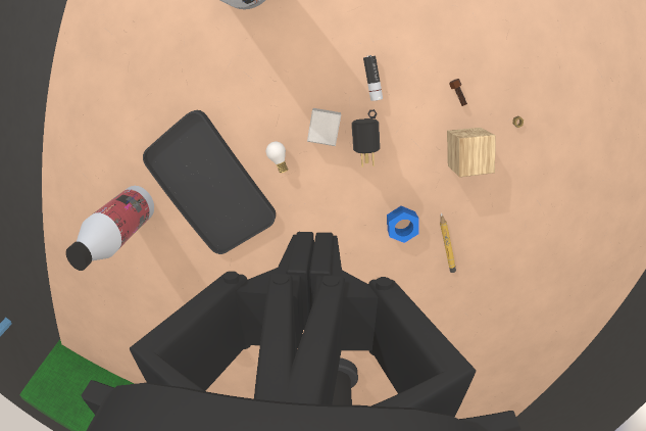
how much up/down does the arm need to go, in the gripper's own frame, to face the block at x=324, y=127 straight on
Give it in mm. 4 up
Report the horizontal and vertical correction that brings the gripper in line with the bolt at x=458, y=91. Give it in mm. 144 to the right, 47 up
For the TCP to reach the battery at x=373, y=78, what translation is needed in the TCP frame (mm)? 42 to the right, 58 up, 267 forward
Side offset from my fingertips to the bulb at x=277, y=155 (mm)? 66 to the left
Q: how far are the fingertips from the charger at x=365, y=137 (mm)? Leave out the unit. 252
